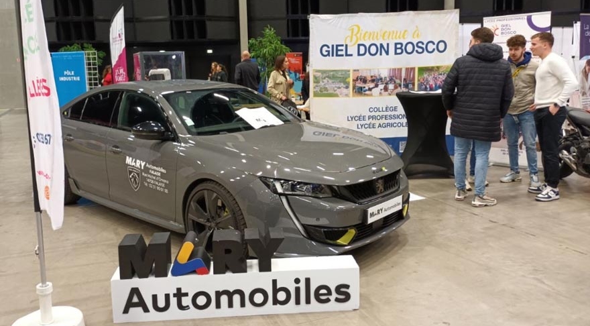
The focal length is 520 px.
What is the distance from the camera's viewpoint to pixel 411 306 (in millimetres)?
2963

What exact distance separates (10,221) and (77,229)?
0.81 meters

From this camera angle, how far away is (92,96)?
4.68m

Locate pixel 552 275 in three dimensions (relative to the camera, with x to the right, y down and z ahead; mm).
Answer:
(1641, 717, 3342)

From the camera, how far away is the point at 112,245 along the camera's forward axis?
4062mm

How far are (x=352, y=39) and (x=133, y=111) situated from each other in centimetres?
310

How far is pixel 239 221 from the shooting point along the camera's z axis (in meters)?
3.31

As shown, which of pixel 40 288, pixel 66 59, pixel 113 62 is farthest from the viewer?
pixel 113 62

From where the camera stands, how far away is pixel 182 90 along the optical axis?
4133mm

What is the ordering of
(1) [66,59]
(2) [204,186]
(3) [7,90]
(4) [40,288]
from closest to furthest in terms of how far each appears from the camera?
(4) [40,288] < (2) [204,186] < (1) [66,59] < (3) [7,90]

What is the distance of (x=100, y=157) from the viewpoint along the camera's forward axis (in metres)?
4.32

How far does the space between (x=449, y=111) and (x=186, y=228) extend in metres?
2.75

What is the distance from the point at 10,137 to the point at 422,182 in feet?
30.3

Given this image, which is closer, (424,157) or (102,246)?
(102,246)

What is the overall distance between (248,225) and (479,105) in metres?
2.50

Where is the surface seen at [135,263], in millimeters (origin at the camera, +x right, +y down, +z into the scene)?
(-858, 538, 2809)

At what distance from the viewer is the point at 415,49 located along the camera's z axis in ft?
20.8

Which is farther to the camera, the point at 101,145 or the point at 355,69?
the point at 355,69

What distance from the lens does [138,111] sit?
4.16 metres

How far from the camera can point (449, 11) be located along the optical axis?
6.31 meters

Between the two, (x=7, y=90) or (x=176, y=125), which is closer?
(x=176, y=125)

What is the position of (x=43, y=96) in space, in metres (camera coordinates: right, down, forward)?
(-1.15, -0.30, 2.38)

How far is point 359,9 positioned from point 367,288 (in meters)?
17.4
